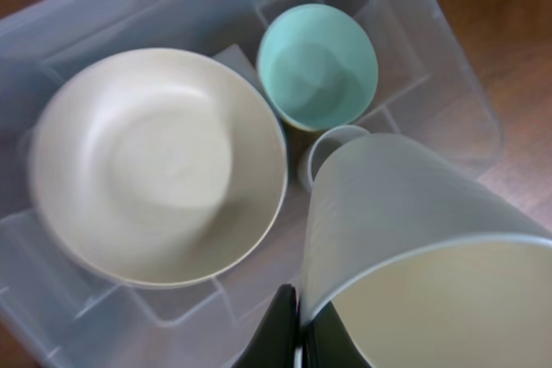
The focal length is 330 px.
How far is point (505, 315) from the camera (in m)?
0.11
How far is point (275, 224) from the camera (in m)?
0.38
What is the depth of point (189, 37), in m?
0.35
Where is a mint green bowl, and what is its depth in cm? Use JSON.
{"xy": [318, 67], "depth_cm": 36.1}
